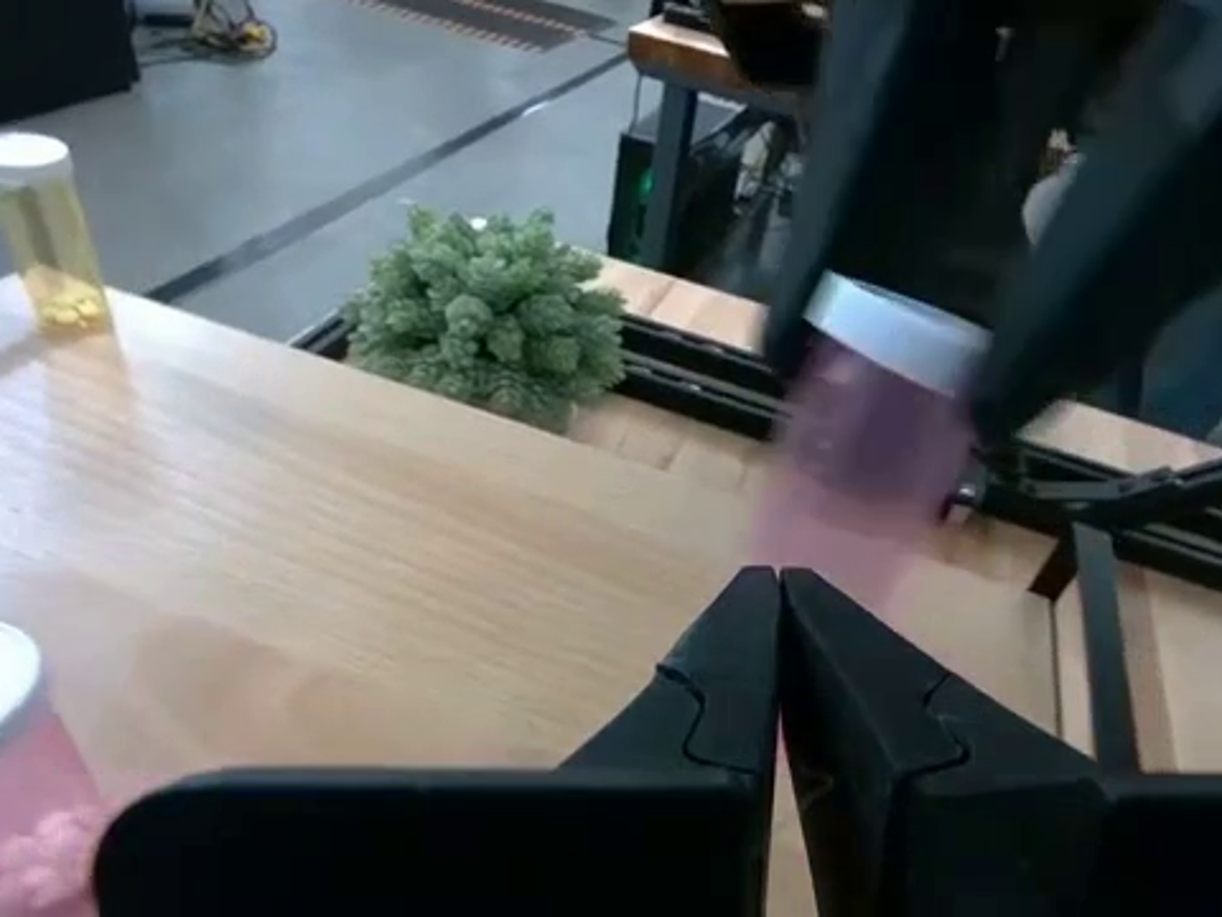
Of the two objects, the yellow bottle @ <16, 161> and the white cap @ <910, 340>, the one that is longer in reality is the yellow bottle.
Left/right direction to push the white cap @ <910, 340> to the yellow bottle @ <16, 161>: left.
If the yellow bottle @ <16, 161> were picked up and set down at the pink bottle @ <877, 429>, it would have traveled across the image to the right.
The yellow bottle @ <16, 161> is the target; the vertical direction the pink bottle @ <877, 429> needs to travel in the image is up.
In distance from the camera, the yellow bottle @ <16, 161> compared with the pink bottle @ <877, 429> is farther.
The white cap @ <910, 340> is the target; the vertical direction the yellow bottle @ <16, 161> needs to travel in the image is down.
